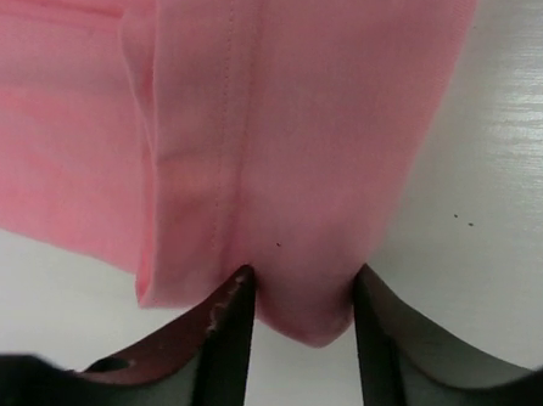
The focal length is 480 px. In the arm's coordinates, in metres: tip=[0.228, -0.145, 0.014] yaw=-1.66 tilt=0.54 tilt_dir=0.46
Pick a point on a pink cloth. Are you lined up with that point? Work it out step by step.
Pink cloth: at (283, 51)
Going straight down, the gripper lands at: (299, 274)
Gap right in the picture: about -0.003 m
Gap up in the picture: about 0.067 m
Picture right, in the arm's axes = (cos(yaw), sin(yaw)) = (cos(-1.66), sin(-1.66)) = (-0.089, -0.996)
Picture up, in the arm's axes = (-sin(yaw), cos(yaw)) = (0.996, -0.089)
Move = gap right * picture right + gap up * picture up = -0.003 * (-0.089, -0.996) + 0.067 * (0.996, -0.089) = (0.067, -0.003) m
Goal = tip + move = (0.228, -0.145) + (0.067, -0.003) = (0.295, -0.148) m
Distance to move = sqrt(0.067^2 + (-0.003)^2) = 0.067 m
Lined up (within 0.02 m)? 0.067 >= 0.02, so no
